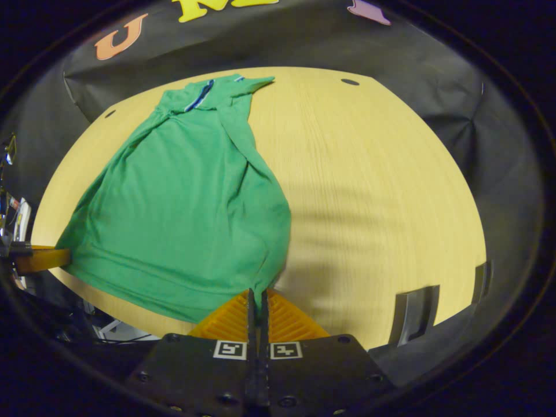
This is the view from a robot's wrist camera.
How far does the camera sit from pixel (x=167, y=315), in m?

approximately 0.136 m

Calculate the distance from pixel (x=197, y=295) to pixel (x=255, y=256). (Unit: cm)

approximately 7.4 cm

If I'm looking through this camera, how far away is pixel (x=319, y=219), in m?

approximately 0.195 m

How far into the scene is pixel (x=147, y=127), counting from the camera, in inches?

approximately 10.3 in

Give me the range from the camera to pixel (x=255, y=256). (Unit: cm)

approximately 16.7 cm

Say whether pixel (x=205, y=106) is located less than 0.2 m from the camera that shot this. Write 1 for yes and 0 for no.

0

